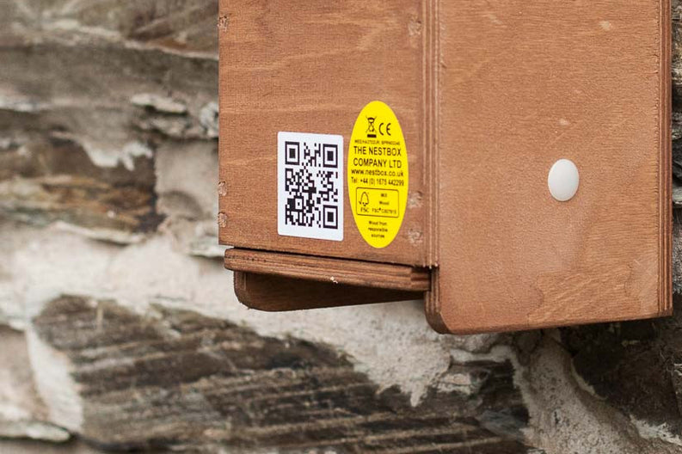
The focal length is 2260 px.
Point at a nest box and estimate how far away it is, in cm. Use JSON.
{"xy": [450, 18], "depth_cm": 85.9}
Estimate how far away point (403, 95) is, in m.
0.86
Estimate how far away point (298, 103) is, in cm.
89.8
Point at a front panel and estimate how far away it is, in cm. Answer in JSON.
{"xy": [322, 37], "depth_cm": 88.8}
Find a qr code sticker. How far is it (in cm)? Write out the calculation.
Pixel: (310, 186)
Endpoints: (307, 132), (314, 239)
Size in pixels = √((314 − 307)² + (239 − 132)²) = 107 px
True size ≈ 4.2 cm
Depth = focal length × true size / size in pixels = 2260 × 4.2 / 107 = 88.7 cm
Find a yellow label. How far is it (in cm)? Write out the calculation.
Pixel: (377, 174)
Endpoints: (376, 100), (379, 248)
Size in pixels = √((379 − 376)² + (248 − 100)²) = 148 px
True size ≈ 5.7 cm
Depth = focal length × true size / size in pixels = 2260 × 5.7 / 148 = 87.0 cm
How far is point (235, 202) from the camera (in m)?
0.92
